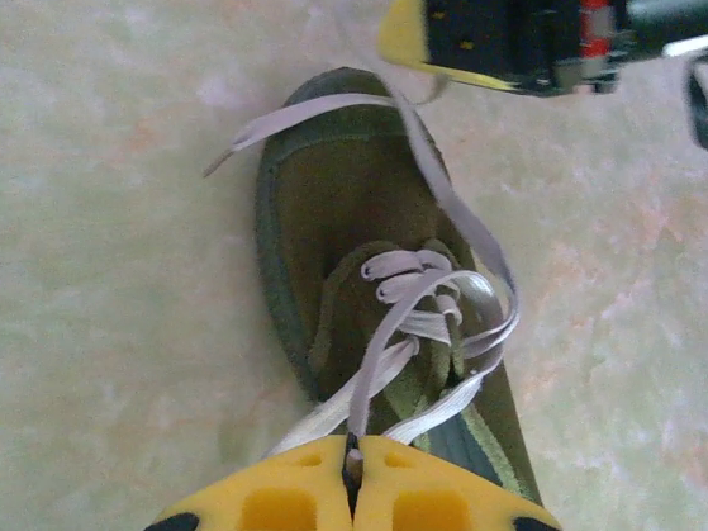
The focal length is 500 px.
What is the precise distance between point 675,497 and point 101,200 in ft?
1.224

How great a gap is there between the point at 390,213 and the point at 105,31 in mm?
147

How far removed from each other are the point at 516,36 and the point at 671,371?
11.10 inches

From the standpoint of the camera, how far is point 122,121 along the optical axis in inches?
8.19

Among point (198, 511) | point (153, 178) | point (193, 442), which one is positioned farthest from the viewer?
point (153, 178)

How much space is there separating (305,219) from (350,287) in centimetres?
3.2

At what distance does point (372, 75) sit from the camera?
9.07 inches

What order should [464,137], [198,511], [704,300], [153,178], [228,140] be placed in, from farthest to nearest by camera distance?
[704,300]
[464,137]
[228,140]
[153,178]
[198,511]

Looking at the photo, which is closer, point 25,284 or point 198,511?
point 198,511

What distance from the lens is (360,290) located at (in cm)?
19.4

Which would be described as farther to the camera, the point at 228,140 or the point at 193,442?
the point at 228,140

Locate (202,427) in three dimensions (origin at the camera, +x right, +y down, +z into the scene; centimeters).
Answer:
(-5.9, 6.3, 19.0)

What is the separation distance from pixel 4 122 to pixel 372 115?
14.5 cm

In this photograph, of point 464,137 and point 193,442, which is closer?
point 193,442

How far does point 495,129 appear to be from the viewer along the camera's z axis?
0.328m

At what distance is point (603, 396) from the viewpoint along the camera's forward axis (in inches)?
12.14

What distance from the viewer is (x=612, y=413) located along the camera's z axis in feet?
1.011

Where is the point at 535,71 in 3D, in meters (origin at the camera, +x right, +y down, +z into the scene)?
(0.069, -0.074, 0.190)

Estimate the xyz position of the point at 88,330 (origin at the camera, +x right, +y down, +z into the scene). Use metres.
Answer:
(-0.098, 0.024, 0.180)

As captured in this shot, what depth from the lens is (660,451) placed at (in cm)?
32.1

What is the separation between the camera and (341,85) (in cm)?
22.0

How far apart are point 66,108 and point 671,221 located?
1.418 ft

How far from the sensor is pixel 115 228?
0.638 ft
